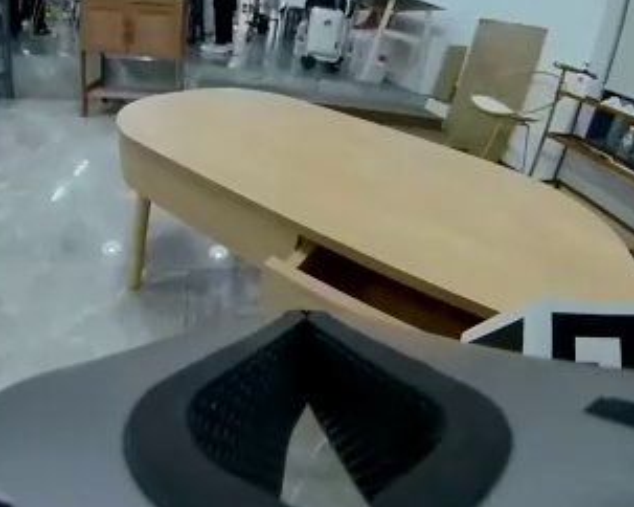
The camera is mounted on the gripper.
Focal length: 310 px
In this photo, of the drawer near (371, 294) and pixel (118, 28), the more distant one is pixel (118, 28).
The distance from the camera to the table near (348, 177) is 457 millimeters.
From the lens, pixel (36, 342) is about 569 millimeters away.
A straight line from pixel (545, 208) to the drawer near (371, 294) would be 369 millimeters long.
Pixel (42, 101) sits 1532 millimeters from the camera.
